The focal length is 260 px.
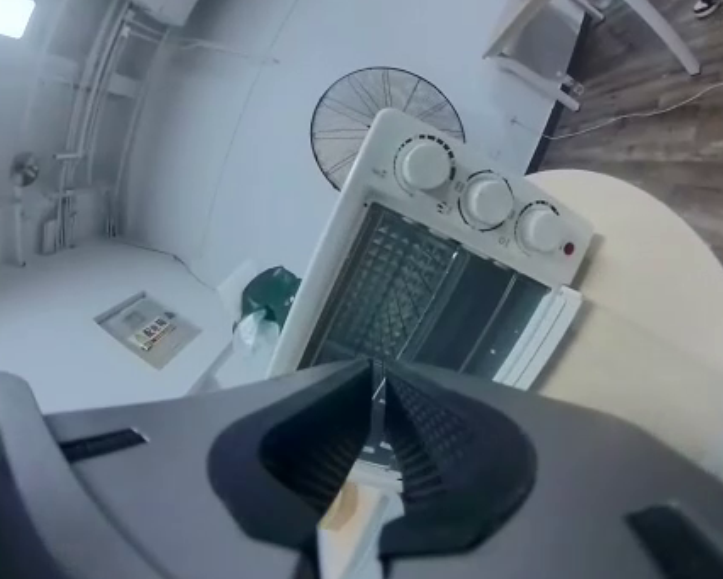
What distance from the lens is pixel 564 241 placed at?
211mm

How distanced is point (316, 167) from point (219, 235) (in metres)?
0.964

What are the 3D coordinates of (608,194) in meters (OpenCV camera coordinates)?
(0.292, -0.099, 0.212)

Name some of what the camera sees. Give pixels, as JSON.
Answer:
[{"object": "wire rack", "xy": [397, 270]}]

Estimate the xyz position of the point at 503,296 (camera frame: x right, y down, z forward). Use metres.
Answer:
(0.181, 0.014, 0.306)

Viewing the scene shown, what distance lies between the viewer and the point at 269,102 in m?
1.455

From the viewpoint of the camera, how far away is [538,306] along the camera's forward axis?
252 mm

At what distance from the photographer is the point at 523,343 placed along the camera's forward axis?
0.259m

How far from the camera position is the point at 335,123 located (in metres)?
1.062

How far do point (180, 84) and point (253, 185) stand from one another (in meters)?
1.108

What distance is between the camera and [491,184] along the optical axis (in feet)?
0.601

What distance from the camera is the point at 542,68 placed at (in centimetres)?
107.1

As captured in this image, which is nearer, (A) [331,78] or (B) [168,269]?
(A) [331,78]

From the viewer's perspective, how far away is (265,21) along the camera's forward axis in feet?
3.898

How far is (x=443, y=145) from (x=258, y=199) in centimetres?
184.4

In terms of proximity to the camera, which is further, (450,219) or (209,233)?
(209,233)

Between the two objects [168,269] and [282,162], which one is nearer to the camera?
[282,162]

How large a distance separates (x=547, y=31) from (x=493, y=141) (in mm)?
965
